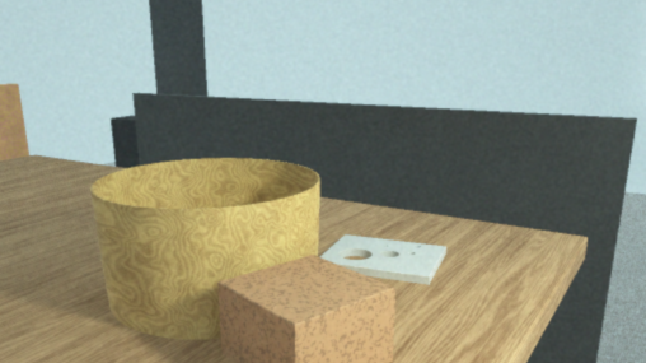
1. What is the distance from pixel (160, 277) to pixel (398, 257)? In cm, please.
About 27.5 cm.
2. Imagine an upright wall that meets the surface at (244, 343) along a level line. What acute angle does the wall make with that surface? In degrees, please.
About 0°.
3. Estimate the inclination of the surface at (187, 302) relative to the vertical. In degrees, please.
About 3°.
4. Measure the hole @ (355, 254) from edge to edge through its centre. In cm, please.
About 3.7 cm.
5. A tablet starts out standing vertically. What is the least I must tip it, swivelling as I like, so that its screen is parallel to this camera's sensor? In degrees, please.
About 13°.
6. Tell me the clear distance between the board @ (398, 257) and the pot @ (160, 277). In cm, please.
About 1.7 cm.
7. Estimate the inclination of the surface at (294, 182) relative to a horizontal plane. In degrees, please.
About 89°.
